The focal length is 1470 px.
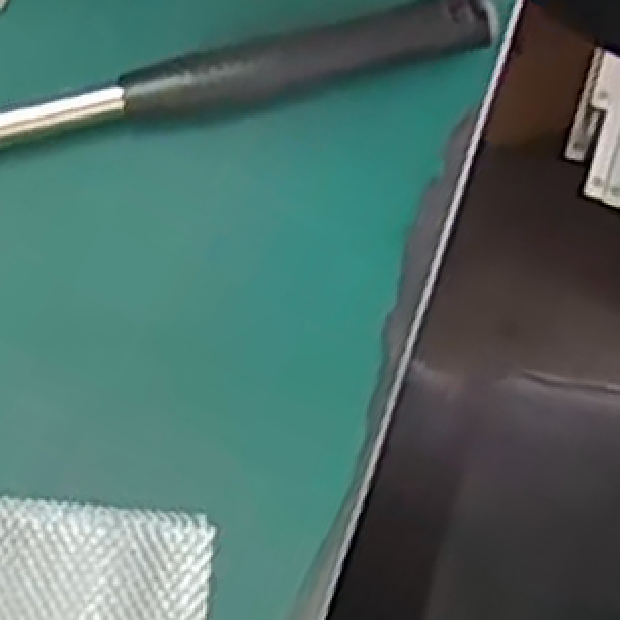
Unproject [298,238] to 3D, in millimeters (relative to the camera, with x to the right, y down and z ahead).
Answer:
(-4, -26, 525)

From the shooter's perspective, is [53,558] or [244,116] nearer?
[53,558]

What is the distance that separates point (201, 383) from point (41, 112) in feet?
0.36

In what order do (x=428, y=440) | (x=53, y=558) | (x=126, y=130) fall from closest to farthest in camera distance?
(x=53, y=558)
(x=126, y=130)
(x=428, y=440)

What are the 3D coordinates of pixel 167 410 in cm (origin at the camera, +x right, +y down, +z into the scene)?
(-5.1, 3.5, 51.8)

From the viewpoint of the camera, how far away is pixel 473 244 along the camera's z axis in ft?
4.23

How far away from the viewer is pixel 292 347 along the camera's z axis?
0.53 meters

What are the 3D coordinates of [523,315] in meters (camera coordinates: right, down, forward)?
(0.186, 0.004, 1.294)

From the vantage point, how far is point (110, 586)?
46.3 cm

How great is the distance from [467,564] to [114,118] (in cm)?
23.6

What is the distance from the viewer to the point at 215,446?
51.9 centimetres

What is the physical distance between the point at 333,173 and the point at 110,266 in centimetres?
8.6

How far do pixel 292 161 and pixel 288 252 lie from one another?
0.03 metres

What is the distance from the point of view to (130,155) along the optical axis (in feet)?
1.68

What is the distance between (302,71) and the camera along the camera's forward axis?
523mm

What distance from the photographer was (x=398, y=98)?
0.52 m

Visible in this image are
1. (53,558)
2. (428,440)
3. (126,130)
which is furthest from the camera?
(428,440)

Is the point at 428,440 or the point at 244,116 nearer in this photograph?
the point at 244,116

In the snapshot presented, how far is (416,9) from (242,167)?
3.30 inches

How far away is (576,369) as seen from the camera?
50.95 inches

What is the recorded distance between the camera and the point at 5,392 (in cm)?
51.2

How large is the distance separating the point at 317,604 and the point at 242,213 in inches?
5.55
